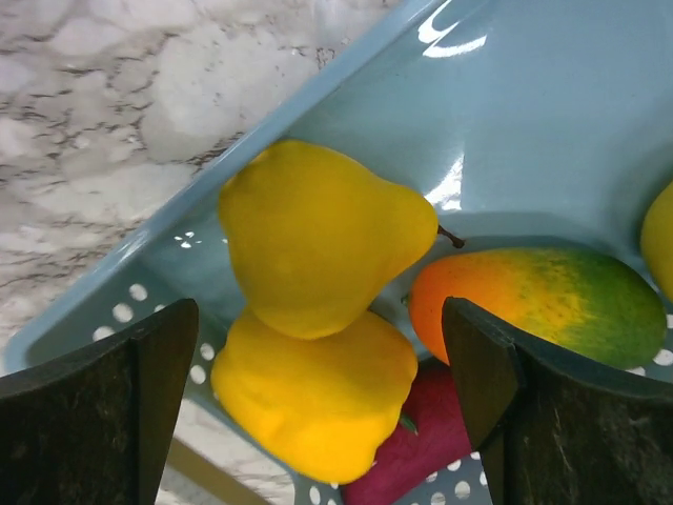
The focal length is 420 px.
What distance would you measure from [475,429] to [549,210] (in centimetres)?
12.8

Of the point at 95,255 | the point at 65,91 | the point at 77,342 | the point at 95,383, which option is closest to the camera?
the point at 95,383

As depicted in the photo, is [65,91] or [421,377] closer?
[65,91]

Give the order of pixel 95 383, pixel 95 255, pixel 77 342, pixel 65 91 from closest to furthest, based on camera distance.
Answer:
1. pixel 95 383
2. pixel 77 342
3. pixel 65 91
4. pixel 95 255

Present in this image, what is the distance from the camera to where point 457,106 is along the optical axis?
0.584ft

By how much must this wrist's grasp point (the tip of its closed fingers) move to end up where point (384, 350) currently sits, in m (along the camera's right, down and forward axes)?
(0.027, 0.025, 0.035)

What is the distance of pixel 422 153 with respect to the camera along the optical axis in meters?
0.19

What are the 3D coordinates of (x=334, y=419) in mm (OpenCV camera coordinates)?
(-1, 68, 170)

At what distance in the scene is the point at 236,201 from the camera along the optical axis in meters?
0.15

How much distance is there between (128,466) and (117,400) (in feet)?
0.06

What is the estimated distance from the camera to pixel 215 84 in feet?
0.57

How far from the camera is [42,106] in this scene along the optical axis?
0.17 meters

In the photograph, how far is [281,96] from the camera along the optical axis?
17.6cm

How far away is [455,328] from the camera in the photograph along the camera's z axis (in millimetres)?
133

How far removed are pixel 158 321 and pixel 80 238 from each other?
11.6 cm

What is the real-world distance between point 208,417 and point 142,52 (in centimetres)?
20.7

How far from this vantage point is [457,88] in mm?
175

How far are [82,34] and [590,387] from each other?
0.666 feet

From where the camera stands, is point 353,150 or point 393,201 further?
point 353,150

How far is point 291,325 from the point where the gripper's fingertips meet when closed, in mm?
13

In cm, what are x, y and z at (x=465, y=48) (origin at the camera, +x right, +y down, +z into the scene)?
(5.2, -8.4, 16.8)

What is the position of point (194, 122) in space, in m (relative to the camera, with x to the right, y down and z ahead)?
(-0.063, -0.057, 0.179)

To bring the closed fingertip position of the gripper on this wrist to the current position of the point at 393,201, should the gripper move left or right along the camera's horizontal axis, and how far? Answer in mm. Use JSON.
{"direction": "right", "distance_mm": 28}

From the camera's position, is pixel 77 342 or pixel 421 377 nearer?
pixel 77 342

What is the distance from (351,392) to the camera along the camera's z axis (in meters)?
0.17

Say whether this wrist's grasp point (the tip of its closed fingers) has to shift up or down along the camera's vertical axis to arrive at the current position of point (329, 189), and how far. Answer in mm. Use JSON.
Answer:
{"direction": "up", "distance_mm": 40}

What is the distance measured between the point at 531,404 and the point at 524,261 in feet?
0.35
